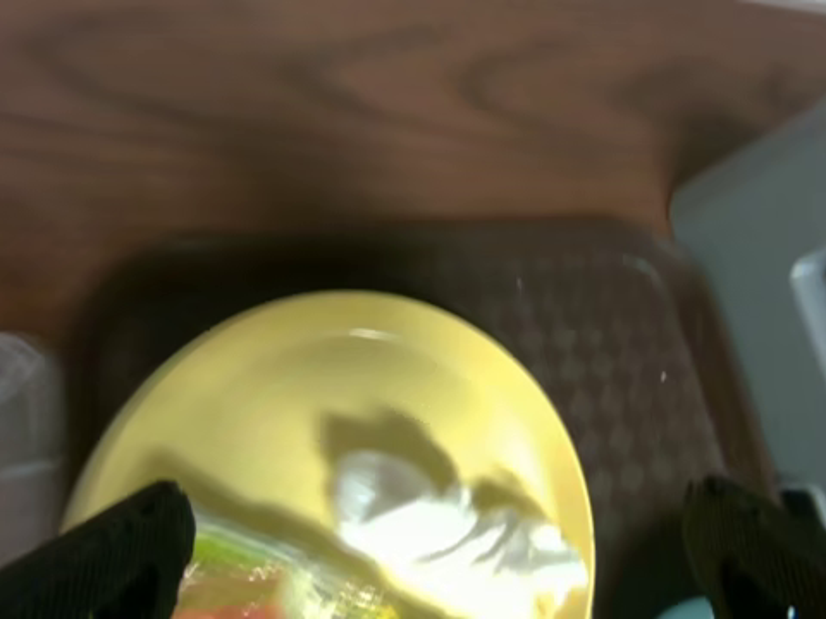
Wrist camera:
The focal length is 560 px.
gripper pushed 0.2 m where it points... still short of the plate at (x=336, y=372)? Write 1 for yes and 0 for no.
0
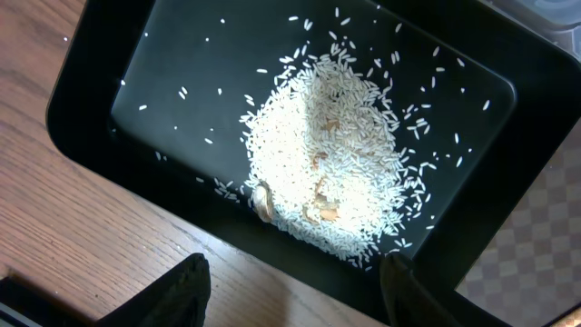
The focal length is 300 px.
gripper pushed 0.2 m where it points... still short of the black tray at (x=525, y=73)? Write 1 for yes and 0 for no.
0
